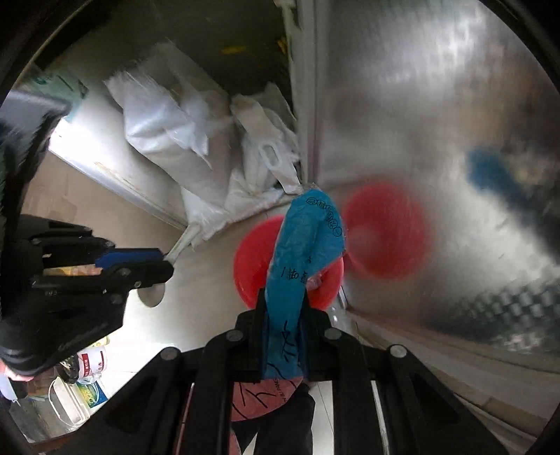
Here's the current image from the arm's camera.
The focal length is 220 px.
<question>I need to know which is nearer the camera, the spot at x=145, y=261 or the spot at x=427, y=162.</question>
<answer>spot at x=427, y=162</answer>
<question>Camera-wise, the spot at x=447, y=209 or the spot at x=375, y=370, which is closer?</question>
<answer>spot at x=375, y=370</answer>
<question>Looking at this photo, is the spot at x=161, y=90 farther from the camera than the spot at x=231, y=210? Yes or no?</question>
<answer>No.</answer>
